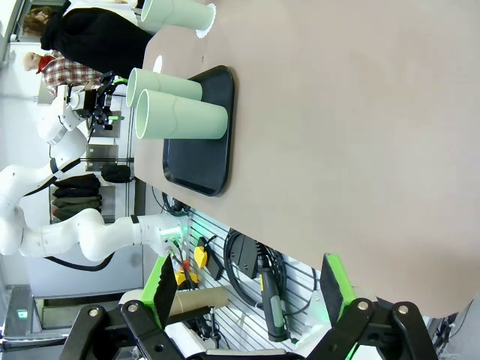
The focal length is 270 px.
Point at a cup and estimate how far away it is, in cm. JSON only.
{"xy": [163, 115], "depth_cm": 41.8}
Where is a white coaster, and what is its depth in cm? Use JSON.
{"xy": [200, 33], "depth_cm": 60.2}
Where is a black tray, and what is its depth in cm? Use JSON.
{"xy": [196, 164], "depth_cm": 61.4}
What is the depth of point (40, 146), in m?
3.233
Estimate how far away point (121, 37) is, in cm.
154.8
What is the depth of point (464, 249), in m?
0.190
